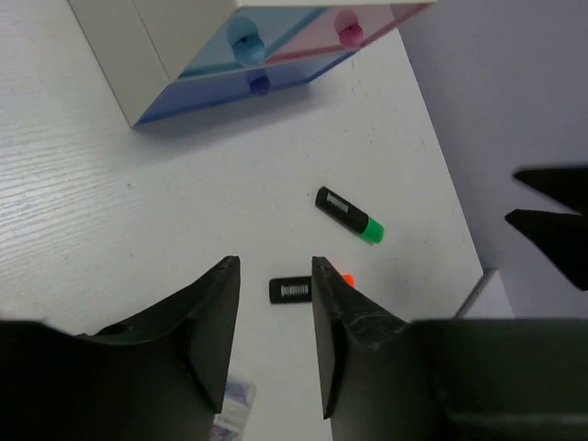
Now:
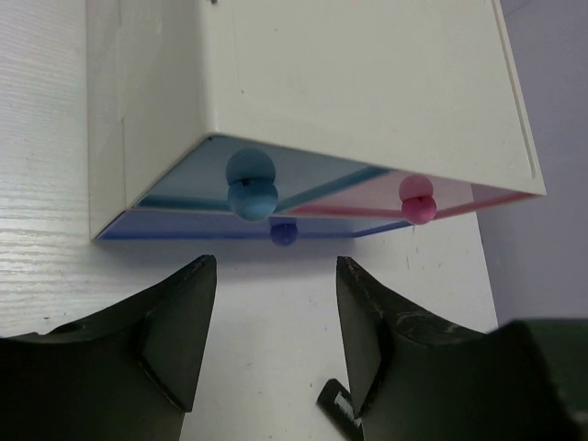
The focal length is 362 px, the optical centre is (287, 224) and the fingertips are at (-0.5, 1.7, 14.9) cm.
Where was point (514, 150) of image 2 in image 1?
out of view
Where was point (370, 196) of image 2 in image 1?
[316, 35]
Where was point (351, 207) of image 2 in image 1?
[305, 49]
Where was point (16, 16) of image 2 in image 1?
out of view
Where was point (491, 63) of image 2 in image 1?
out of view
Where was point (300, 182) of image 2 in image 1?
[276, 30]
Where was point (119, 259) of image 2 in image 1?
[153, 138]
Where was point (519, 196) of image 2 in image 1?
[420, 7]
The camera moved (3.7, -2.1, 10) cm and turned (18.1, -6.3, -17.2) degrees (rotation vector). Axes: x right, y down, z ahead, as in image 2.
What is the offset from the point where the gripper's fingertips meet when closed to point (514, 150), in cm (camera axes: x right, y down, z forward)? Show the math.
Match in image 1: out of view, so can't triangulate
Depth ≈ 21.2 cm
Right of the camera ≈ 13.5 cm
Down from the camera ≈ -4.4 cm
From the fingertips = (right, down, depth) - fingertips = (13.5, -4.4, 21.2) - (-0.5, 1.7, 14.9) = (14.0, -6.1, 6.3) cm
Between the fingers? no
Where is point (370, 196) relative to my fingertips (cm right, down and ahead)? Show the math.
Match in image 1: (316, 35)
Lens distortion: small, but the shift is too small to rely on once the turn is undone
Depth ≈ 18.2 cm
Right of the camera = (x - centre x) * depth / focal length = (370 - 287) * 18.2 / 362 = 4.2 cm
Down from the camera = (y - centre y) * depth / focal length = (196 - 224) * 18.2 / 362 = -1.4 cm
From the fingertips = (right, down, depth) - fingertips = (4.2, -1.4, 18.2) - (-0.5, 1.7, 14.9) = (4.7, -3.1, 3.3) cm
Between the fingers? no
